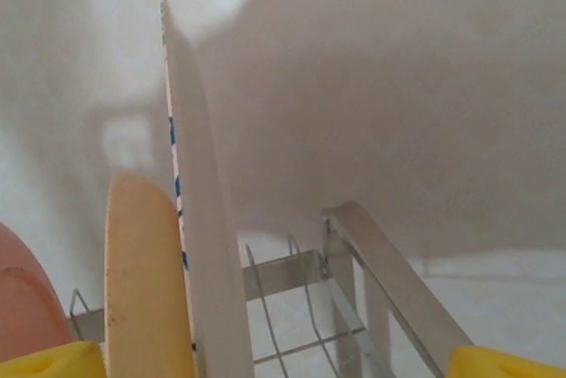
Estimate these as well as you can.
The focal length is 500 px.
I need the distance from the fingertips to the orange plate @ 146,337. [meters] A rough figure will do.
about 0.06m
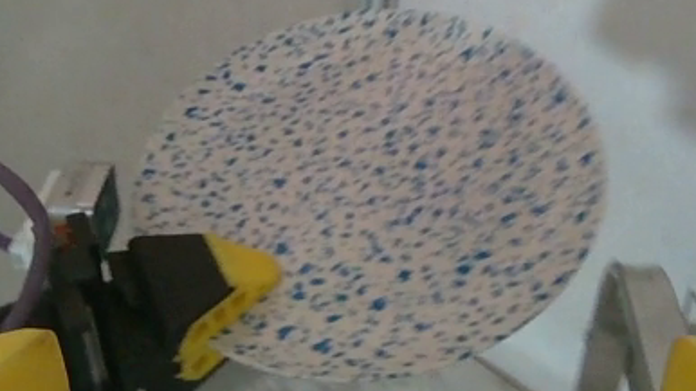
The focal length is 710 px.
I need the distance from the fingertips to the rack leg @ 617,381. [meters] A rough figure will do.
about 0.31m
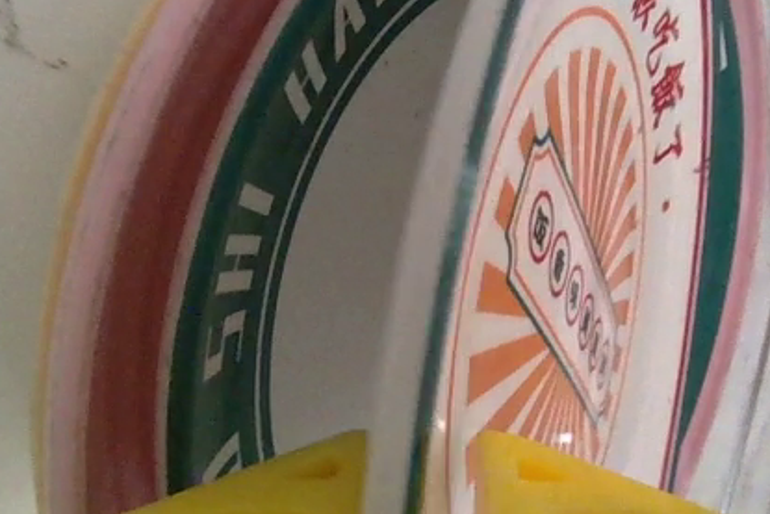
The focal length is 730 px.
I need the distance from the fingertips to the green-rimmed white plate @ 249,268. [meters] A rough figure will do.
about 0.05m
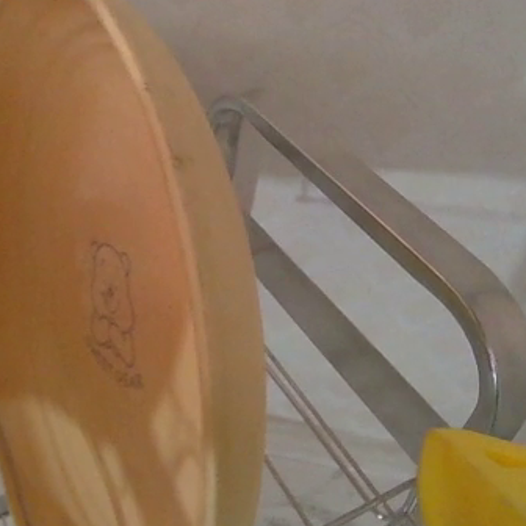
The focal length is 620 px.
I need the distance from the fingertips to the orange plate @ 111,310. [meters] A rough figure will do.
about 0.10m
